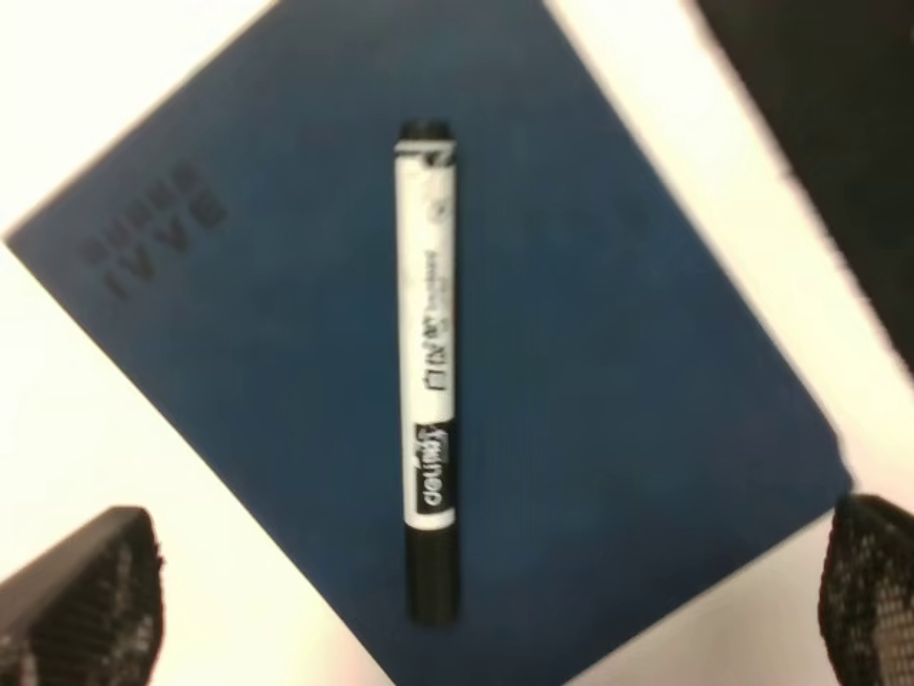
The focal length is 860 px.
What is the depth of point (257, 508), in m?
0.27
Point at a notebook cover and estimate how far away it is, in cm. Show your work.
Position in the image: (646, 446)
Edge pixels: (217, 59), (683, 600)
Size in the image = √((683 − 217)² + (600 − 59)²) = 714 px
True size ≈ 21.5 cm
Depth = focal length × true size / size in the image = 860 × 21.5 / 714 = 25.9 cm
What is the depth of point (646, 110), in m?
0.25
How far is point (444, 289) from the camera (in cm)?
24.0
